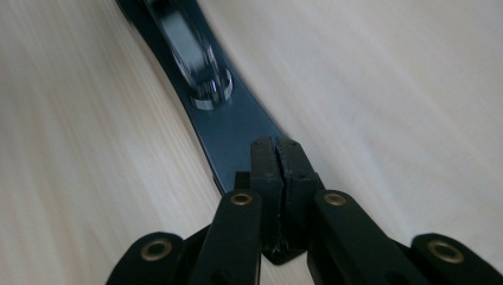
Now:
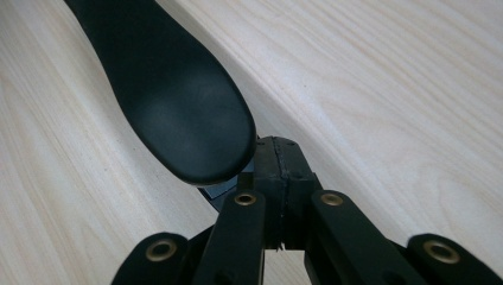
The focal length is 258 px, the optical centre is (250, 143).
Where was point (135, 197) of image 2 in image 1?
[147, 211]
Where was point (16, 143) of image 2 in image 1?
[29, 126]
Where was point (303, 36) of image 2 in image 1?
[359, 58]
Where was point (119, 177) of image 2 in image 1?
[132, 185]
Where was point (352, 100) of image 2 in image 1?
[404, 145]
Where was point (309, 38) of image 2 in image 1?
[366, 62]
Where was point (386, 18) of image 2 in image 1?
[462, 52]
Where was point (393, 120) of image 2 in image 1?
[447, 178]
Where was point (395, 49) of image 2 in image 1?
[466, 92]
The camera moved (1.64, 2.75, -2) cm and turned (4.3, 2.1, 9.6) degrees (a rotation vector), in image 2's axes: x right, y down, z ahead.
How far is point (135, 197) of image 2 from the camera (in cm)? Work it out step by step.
Match in image 1: (147, 211)
Lens distortion: small
With the camera's turn undone = (147, 211) rotated by (-4.3, -2.1, -9.6) degrees = (148, 251)
Disparity in y = 251 − 197 = 54 px
Pixels from centre = 251 − 143 = 108 px
Depth = (focal length × move down − pixels from centre × move ahead) ÷ disparity = (258 × 2.75 − 108 × (-2)) ÷ 54 = (709.5 − (-216)) ÷ 54 = 925.5 ÷ 54 = 17.1 cm
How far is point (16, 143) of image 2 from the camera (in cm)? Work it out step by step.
Match in image 1: (29, 126)
Lens distortion: small
With the camera's turn undone = (29, 126) rotated by (-4.3, -2.1, -9.6) degrees = (13, 184)
Disparity in y = 184 − 143 = 41 px
Pixels from centre = 184 − 143 = 41 px
Depth = (focal length × move down − pixels from centre × move ahead) ÷ disparity = (258 × 2.75 − 41 × (-2)) ÷ 41 = (709.5 − (-82)) ÷ 41 = 791.5 ÷ 41 = 19.3 cm
